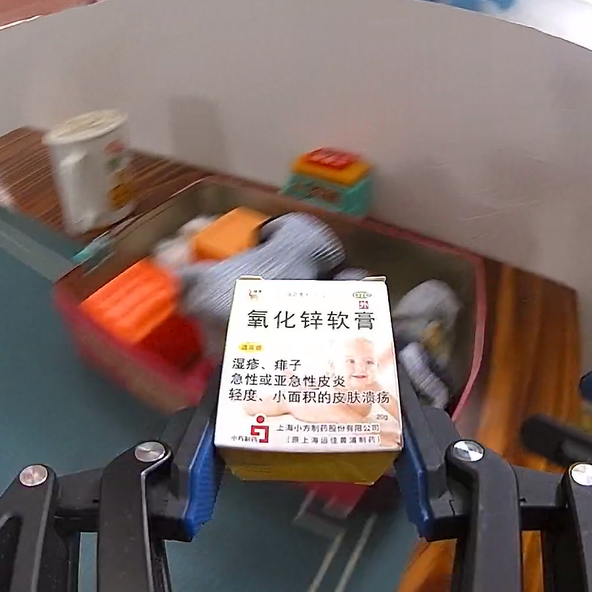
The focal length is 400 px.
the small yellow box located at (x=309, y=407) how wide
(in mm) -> 42
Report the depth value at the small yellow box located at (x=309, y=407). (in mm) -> 89
